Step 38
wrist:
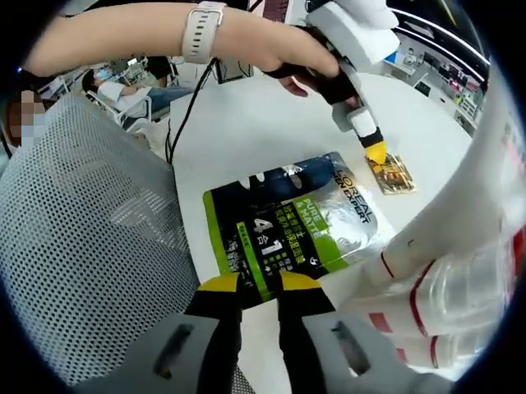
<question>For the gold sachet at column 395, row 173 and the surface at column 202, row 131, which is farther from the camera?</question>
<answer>surface at column 202, row 131</answer>
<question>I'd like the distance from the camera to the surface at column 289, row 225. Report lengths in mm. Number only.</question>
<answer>139</answer>
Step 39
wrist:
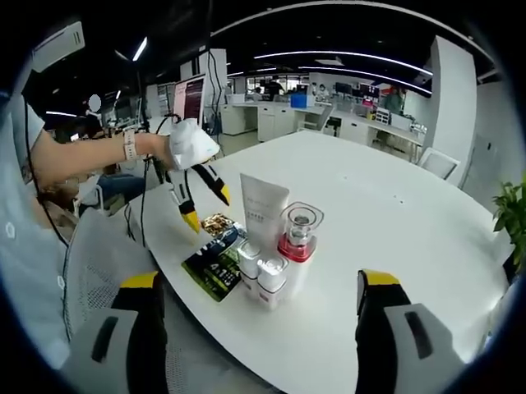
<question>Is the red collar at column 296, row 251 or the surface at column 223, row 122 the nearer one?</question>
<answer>red collar at column 296, row 251</answer>
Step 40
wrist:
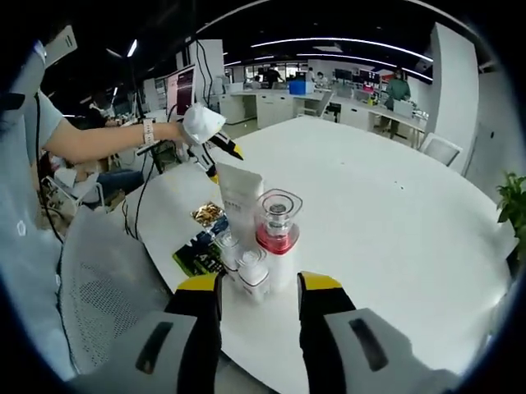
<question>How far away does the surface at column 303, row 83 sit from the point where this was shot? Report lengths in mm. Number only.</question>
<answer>2363</answer>
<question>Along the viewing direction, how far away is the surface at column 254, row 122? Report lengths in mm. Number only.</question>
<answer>3603</answer>
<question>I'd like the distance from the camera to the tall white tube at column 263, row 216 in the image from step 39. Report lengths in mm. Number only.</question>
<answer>188</answer>
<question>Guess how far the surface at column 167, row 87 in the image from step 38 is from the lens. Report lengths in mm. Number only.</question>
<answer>1100</answer>
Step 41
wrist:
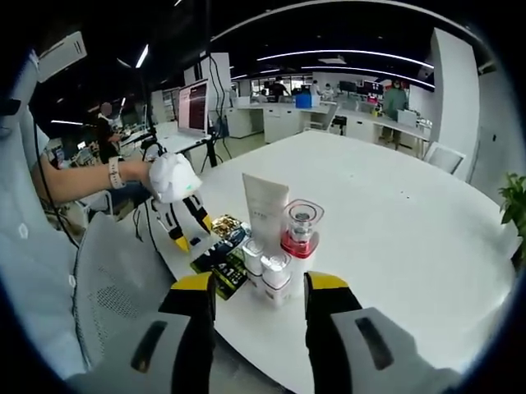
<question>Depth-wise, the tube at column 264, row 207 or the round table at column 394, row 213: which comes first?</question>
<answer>tube</answer>
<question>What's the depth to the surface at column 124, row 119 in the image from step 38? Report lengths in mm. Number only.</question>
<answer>954</answer>
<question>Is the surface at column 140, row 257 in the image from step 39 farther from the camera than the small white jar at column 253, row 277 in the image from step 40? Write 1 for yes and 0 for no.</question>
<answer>1</answer>
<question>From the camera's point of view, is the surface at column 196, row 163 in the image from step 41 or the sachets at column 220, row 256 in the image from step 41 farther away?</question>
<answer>surface at column 196, row 163 in the image from step 41</answer>
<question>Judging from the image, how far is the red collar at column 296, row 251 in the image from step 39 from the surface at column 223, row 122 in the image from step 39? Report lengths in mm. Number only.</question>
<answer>3900</answer>
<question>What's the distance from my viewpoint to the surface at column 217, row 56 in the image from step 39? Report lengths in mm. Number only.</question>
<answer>3339</answer>
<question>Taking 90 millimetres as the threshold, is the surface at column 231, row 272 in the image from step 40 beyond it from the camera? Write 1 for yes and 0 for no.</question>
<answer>1</answer>
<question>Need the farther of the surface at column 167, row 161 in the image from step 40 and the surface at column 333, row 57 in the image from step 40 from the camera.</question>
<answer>surface at column 333, row 57 in the image from step 40</answer>
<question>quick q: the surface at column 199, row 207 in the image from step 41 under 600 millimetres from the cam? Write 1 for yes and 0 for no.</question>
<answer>1</answer>
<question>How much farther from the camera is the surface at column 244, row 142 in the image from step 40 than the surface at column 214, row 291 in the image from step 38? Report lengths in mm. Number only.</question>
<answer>634</answer>
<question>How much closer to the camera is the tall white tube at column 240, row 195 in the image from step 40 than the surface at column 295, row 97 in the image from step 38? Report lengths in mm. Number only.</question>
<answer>119</answer>
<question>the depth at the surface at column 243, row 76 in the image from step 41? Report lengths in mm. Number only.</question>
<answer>4791</answer>
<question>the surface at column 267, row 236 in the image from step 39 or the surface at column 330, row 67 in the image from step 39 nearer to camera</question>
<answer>surface at column 267, row 236 in the image from step 39</answer>
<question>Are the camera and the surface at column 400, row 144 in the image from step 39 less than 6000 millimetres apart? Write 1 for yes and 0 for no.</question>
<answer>1</answer>
